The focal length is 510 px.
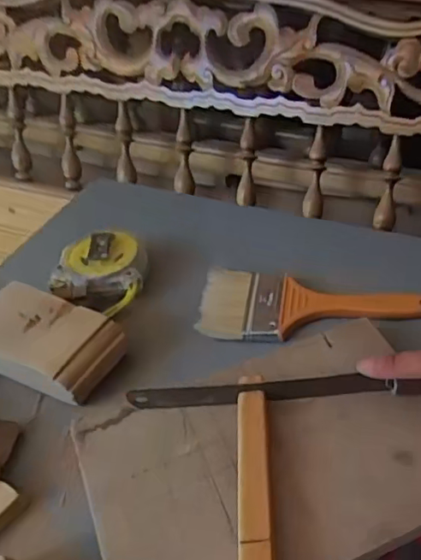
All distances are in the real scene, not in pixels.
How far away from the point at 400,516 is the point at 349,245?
29.3 cm

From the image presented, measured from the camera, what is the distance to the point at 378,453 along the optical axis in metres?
0.278

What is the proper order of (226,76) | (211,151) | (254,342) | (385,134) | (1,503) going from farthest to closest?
(211,151)
(226,76)
(385,134)
(254,342)
(1,503)

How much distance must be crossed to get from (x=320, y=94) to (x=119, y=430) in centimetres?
58.5

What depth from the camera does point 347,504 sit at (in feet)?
0.844

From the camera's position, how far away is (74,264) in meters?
0.471

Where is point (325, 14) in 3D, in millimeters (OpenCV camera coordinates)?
(162, -317, 758)

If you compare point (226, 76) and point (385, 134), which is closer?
point (385, 134)

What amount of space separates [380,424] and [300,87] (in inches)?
23.25

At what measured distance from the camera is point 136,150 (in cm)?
101.2

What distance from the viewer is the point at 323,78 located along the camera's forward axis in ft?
2.508

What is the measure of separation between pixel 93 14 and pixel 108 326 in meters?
0.672

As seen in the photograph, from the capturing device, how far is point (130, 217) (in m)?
0.596

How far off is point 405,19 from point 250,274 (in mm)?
470

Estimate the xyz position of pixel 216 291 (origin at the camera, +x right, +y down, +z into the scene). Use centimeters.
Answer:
(1.0, 1.6, 43.5)

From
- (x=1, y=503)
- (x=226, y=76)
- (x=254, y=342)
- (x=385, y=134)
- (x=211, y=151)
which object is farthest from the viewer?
(x=211, y=151)

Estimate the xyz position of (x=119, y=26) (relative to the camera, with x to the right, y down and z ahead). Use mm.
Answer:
(-109, -334, 914)

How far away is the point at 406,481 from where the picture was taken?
261 mm

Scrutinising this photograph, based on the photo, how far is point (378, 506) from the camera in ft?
0.831

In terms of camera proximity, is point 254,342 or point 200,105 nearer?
point 254,342

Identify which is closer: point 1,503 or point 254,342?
point 1,503

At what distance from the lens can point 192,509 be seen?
278 millimetres

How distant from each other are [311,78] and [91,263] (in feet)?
1.517
